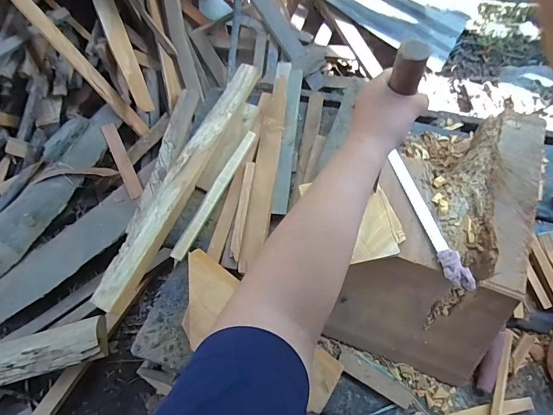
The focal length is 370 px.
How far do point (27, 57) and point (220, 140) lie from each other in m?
0.998

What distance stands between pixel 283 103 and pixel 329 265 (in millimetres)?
593

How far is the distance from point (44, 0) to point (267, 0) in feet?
2.690

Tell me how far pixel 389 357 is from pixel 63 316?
107.7cm

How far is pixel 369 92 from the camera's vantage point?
406mm

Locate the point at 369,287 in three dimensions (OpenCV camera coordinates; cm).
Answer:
(15.3, 13.1, 59.5)

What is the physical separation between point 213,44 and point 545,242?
4.407 feet

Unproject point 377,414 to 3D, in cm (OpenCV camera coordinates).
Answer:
(17.5, 35.5, 62.5)

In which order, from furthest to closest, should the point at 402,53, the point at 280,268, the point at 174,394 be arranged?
the point at 402,53 → the point at 280,268 → the point at 174,394

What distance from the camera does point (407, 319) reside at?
0.603m

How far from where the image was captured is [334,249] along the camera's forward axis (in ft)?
1.092

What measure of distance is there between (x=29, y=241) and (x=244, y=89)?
36.31 inches

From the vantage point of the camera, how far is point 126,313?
125.7cm

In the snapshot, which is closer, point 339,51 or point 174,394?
point 174,394

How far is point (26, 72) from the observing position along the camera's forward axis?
4.303ft

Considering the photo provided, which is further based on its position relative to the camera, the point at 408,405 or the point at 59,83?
the point at 59,83

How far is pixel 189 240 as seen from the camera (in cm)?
73.6

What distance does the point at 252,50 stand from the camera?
1.479 m

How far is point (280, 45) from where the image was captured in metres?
1.453

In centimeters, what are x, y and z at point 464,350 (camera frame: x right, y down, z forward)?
(31.2, 23.6, 59.5)

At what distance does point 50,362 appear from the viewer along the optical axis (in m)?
1.078

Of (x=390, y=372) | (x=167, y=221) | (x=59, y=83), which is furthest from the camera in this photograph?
(x=59, y=83)

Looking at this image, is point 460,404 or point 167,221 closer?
point 460,404
